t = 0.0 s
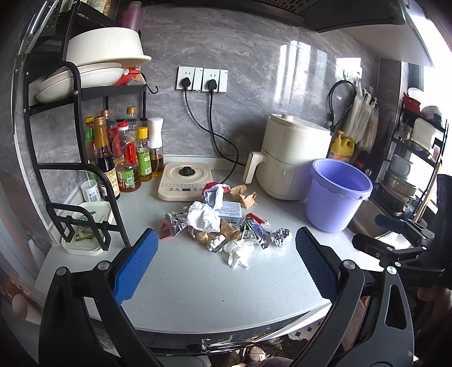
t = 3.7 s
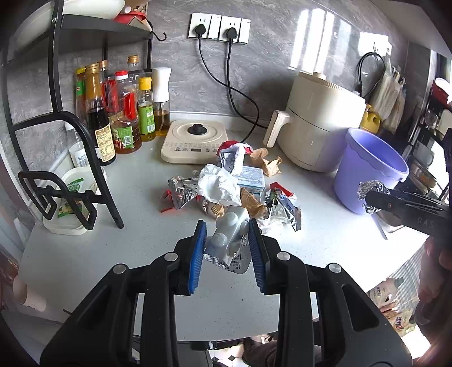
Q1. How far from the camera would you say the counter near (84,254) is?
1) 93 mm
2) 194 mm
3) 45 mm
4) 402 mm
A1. 2

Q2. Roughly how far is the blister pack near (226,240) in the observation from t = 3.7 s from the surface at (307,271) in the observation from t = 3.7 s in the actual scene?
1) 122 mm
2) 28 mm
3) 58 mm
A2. 3

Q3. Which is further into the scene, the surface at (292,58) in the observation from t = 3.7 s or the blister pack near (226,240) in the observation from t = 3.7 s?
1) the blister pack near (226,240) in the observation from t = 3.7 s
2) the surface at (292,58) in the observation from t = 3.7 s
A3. 2

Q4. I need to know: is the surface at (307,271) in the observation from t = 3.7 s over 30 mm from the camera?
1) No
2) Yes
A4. 2

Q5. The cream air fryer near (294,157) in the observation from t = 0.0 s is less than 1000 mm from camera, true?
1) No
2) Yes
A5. 2

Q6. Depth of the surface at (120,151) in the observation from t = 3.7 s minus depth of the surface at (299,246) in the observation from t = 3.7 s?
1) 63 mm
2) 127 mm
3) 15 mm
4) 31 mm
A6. 2

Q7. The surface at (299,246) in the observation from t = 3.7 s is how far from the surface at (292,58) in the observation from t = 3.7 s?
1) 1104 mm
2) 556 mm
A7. 2

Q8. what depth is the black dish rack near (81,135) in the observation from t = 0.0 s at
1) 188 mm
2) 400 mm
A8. 1

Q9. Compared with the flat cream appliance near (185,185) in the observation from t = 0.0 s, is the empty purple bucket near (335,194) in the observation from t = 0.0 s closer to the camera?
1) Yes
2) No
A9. 1

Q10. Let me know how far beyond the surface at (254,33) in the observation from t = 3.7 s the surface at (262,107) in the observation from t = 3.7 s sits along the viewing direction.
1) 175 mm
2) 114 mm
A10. 1

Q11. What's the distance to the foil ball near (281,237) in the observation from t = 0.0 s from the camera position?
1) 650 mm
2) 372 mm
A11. 2

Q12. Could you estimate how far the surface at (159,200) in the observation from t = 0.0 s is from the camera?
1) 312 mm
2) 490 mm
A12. 2

